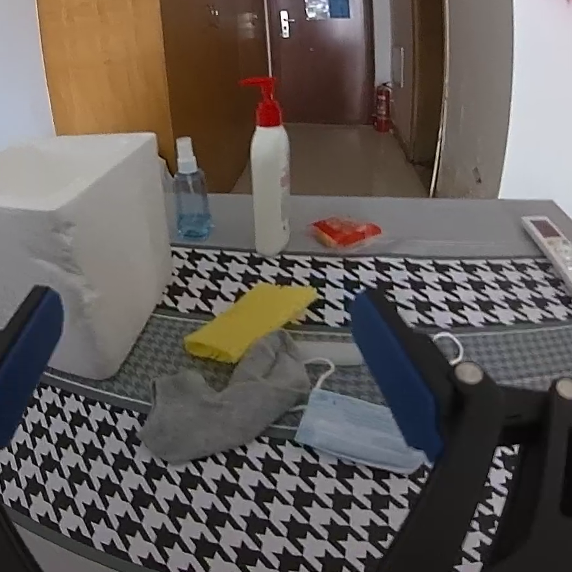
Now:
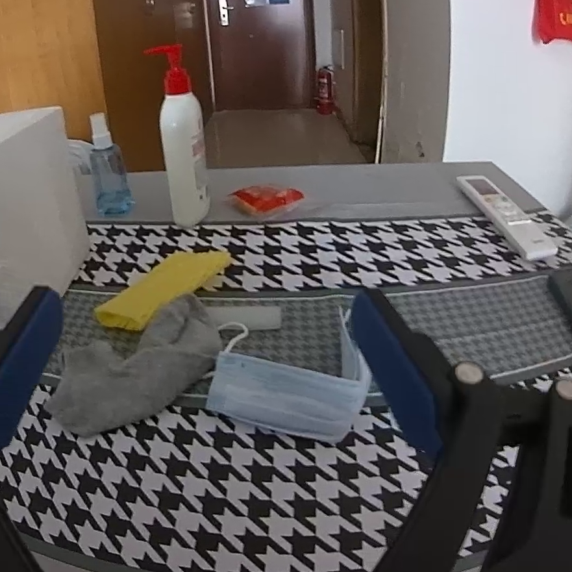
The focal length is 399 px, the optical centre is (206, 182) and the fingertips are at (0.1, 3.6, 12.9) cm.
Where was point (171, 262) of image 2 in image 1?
[257, 294]
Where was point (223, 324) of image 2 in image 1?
[310, 359]
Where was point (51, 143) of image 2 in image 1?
[146, 171]
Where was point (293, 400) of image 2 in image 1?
[373, 434]
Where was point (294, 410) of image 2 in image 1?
[374, 444]
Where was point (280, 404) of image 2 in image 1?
[362, 438]
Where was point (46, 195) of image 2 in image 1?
[140, 224]
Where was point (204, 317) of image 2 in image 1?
[292, 351]
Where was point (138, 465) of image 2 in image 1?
[227, 491]
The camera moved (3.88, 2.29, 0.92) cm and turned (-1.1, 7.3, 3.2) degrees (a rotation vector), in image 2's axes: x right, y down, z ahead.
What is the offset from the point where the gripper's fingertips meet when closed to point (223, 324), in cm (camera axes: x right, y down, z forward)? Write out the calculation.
Same point in image 1: (310, 359)
Lens distortion: too large to triangulate
Depth by eye ≈ 28.6 cm
Right of the camera ≈ 1.3 cm
Down from the camera ≈ 10.7 cm
Offset = (right, down, depth) - fingertips = (1.3, 10.7, 28.6) - (0.1, 3.6, 12.9) = (1.2, 7.1, 15.7) cm
Between the fingers? no
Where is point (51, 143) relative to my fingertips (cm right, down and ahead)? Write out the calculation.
Same point in image 1: (146, 171)
Lens distortion: too large to triangulate
Depth by eye ≈ 33.4 cm
Right of the camera ≈ -13.7 cm
Down from the camera ≈ -3.5 cm
Offset = (right, down, depth) - fingertips = (-13.7, -3.5, 33.4) - (0.1, 3.6, 12.9) = (-13.8, -7.1, 20.5) cm
Between the fingers? no
